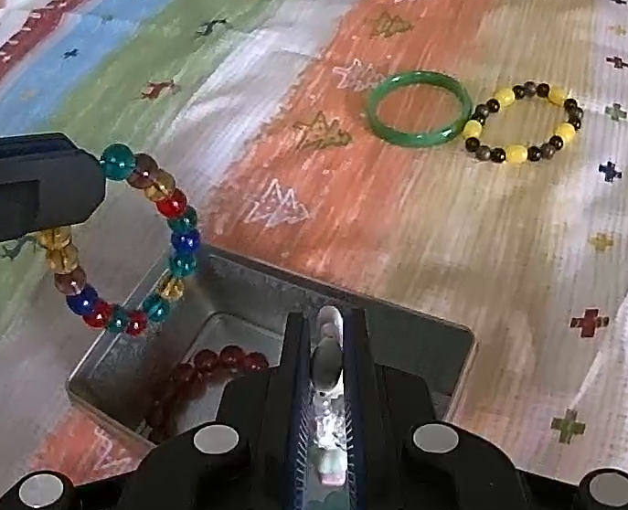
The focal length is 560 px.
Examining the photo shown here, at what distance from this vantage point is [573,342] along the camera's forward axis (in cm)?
25.7

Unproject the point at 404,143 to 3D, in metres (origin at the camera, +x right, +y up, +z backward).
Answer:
(0.059, 0.072, -0.357)

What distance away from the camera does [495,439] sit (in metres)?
0.24

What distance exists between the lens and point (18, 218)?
11.1cm

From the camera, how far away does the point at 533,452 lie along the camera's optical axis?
23.0cm

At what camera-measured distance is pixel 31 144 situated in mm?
127

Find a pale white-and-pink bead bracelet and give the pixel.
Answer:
(326, 358)

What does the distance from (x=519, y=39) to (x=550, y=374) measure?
28.1cm

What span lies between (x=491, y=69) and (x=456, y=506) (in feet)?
1.24

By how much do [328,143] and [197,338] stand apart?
157 mm

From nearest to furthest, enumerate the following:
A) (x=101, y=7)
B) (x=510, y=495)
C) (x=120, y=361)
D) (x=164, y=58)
1. (x=510, y=495)
2. (x=120, y=361)
3. (x=164, y=58)
4. (x=101, y=7)

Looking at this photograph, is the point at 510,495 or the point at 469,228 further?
the point at 469,228

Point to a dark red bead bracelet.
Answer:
[207, 367]

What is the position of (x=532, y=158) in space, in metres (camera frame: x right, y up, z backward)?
(0.137, 0.059, -0.331)

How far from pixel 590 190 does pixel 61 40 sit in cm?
48.8

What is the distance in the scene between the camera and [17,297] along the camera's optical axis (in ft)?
1.02

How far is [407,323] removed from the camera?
0.21 metres

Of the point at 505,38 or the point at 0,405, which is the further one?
the point at 505,38

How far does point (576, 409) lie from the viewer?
0.23 m

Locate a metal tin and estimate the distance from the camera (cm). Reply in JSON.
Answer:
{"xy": [428, 321], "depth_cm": 20.8}
